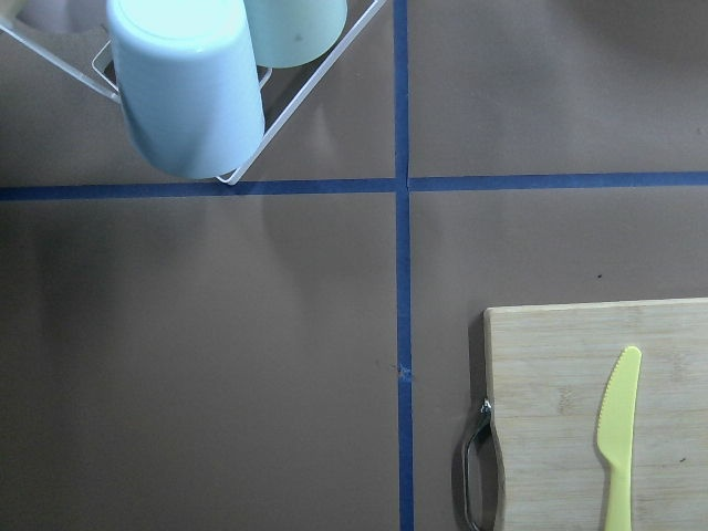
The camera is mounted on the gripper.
the yellow knife at (618, 437)–the point at (579, 360) distance (m) = 0.06
range to the cup rack at (297, 102) (m) = 0.36
camera range to the yellow knife at (618, 437) (m) = 0.34
range the cup rack at (297, 102) to the point at (431, 34) (m) = 0.11
distance camera to the point at (158, 129) (m) = 0.24
the point at (320, 444) distance from lens (m) = 0.36
